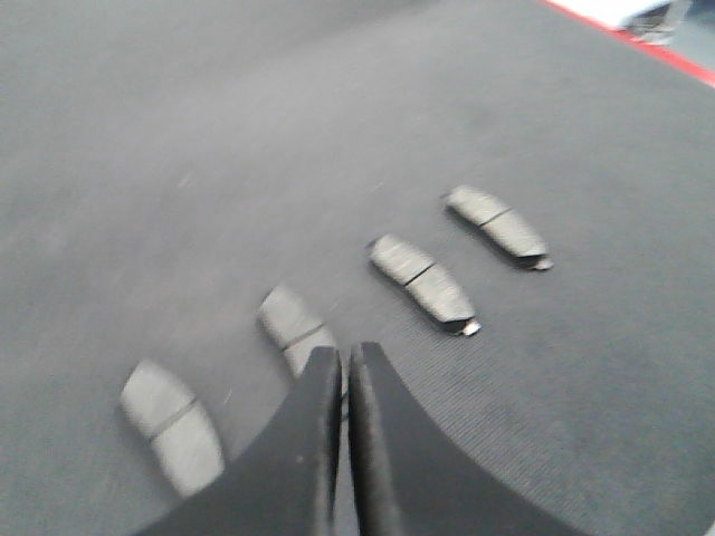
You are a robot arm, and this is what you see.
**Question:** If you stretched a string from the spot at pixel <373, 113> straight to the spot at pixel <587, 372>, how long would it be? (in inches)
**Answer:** 13.6

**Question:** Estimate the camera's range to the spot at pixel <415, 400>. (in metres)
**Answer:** 0.098

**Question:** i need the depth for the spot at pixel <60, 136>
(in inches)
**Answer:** 21.8

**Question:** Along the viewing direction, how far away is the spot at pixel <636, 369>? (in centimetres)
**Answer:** 40.8

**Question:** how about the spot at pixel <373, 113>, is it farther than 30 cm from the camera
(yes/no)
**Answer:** Yes

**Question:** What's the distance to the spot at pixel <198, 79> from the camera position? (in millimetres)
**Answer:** 636

